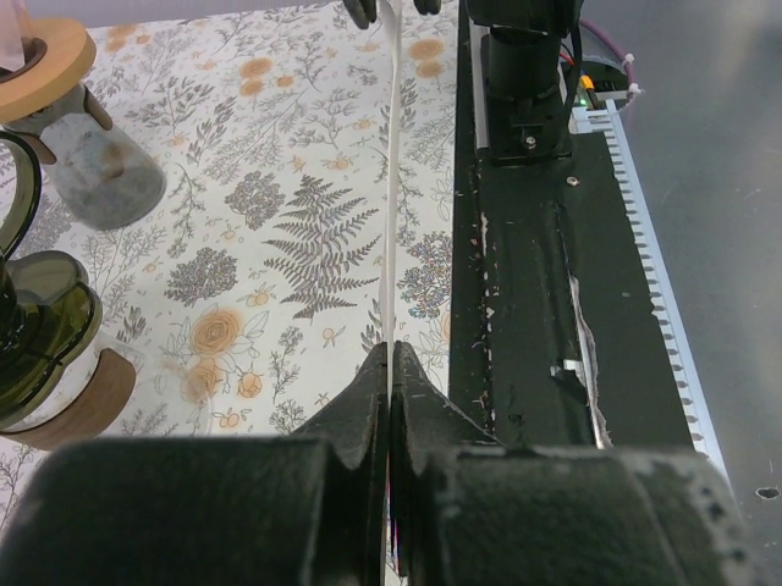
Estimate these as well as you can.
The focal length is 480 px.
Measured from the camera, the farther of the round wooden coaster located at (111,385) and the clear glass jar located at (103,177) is the clear glass jar.
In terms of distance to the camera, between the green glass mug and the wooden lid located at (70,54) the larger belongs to the wooden lid.
